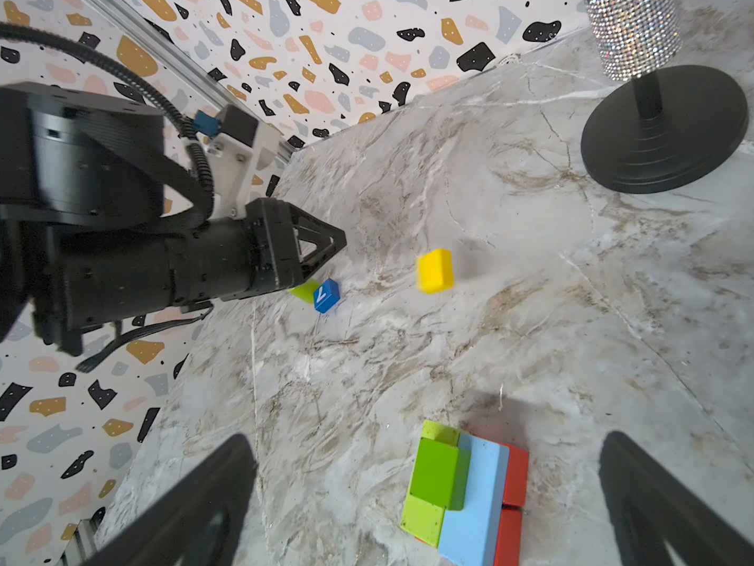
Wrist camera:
the tower or the yellow cube closer to fingers The tower
